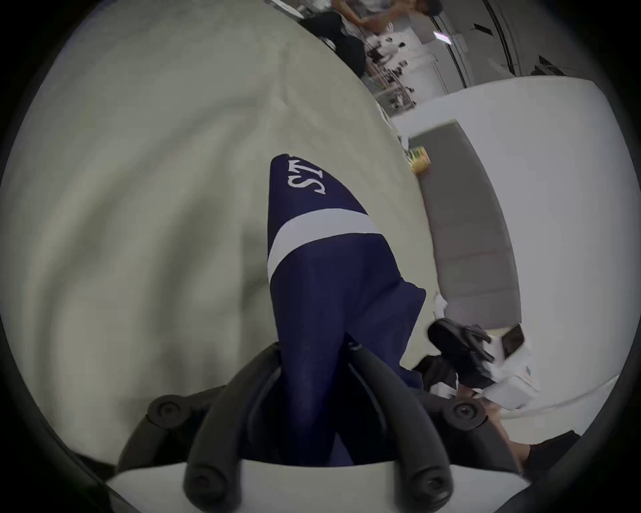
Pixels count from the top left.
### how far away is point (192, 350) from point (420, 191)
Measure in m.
1.023

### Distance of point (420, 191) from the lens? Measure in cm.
83.6

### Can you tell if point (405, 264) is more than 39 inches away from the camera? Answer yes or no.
no

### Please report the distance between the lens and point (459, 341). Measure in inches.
7.1

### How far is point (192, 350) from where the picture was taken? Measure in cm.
9.1

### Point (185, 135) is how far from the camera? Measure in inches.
4.0

